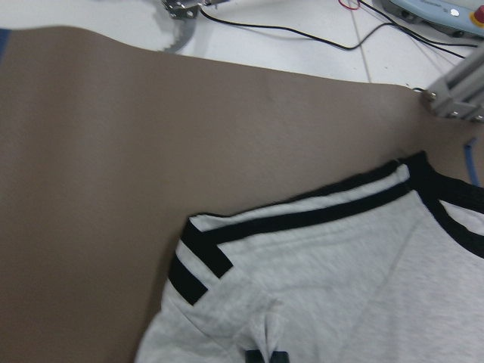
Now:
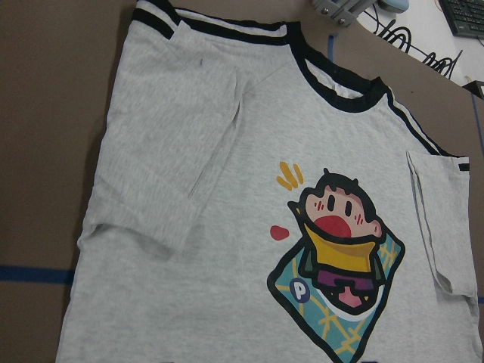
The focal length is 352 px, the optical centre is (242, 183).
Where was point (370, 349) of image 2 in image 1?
out of view
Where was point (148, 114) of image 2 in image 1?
out of view
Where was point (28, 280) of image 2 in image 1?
out of view
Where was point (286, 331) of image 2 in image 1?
out of view
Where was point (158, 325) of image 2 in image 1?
out of view
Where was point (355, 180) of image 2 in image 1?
out of view
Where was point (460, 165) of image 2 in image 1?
out of view
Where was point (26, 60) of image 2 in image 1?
out of view
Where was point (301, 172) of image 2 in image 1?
out of view
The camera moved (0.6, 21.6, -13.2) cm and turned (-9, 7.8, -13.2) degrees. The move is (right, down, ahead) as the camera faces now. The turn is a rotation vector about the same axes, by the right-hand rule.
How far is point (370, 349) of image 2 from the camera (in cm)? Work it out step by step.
Same point in image 1: out of view, so can't triangulate
Depth ≈ 37.2 cm
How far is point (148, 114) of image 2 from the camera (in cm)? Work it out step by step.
Same point in image 1: out of view, so can't triangulate
Depth ≈ 30.7 cm
